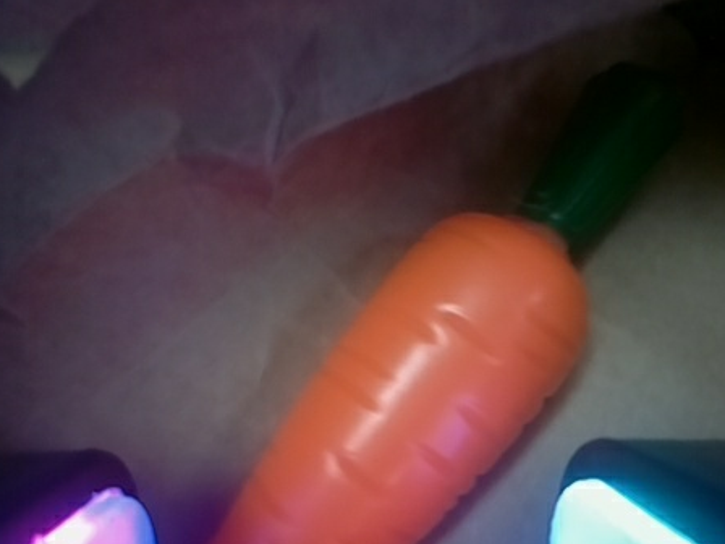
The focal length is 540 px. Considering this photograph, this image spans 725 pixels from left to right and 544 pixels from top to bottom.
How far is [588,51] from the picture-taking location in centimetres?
9.8

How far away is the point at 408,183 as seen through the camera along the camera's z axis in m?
0.091

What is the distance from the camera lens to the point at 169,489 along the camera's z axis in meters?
0.081

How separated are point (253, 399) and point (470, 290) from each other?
3.9 centimetres

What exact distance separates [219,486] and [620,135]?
3.52 inches

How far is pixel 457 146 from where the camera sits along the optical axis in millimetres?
93

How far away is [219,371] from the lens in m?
0.084

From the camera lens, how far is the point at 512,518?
3.23 inches

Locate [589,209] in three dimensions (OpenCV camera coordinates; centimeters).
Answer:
(3.9, -1.1, 9.2)

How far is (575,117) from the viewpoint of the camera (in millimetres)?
98

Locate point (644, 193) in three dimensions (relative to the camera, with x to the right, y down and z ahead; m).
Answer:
(0.054, -0.015, 0.103)

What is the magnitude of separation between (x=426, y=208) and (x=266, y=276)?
0.030 meters

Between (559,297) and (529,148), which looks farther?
(529,148)

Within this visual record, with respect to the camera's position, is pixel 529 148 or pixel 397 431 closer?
pixel 397 431

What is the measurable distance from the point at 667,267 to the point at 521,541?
0.178ft

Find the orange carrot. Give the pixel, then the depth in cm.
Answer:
(400, 425), 7.2 cm

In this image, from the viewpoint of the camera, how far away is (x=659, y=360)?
0.089 meters
